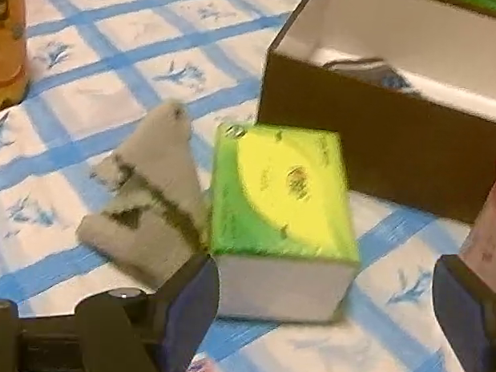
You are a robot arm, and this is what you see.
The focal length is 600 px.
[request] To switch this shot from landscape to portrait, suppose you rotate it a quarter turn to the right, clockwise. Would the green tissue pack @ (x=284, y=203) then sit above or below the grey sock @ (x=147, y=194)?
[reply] Below.
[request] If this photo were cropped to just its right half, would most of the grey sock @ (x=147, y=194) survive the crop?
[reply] No.
